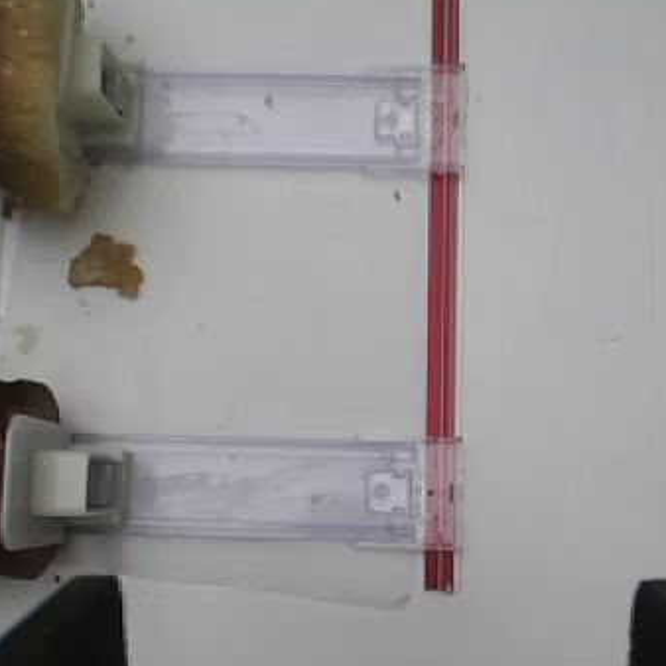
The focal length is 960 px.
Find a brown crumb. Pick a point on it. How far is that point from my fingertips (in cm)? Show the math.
Where the fingertips would meet: pixel (378, 653), depth ≈ 11.9 cm
Brown crumb: pixel (107, 265), depth ≈ 34.1 cm
Ahead = object depth − fingertip depth = 34.1 − 11.9 = 22.2 cm
Right of the fingertips ≈ -9.6 cm
Down from the fingertips ≈ -7.6 cm
Distance = √(ahead² + right² + down²) = √(22.2² + (-9.6)² + (-7.6)²) = 25.4 cm
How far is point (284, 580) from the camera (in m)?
0.328
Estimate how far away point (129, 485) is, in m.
0.331
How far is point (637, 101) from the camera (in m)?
0.349
